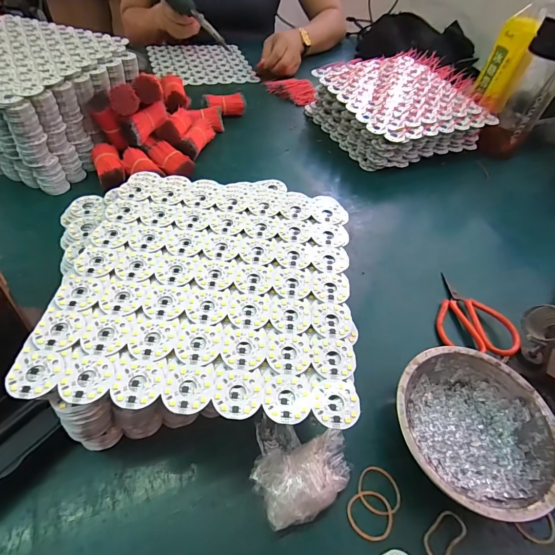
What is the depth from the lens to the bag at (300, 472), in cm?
26.0
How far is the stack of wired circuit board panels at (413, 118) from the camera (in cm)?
60.7
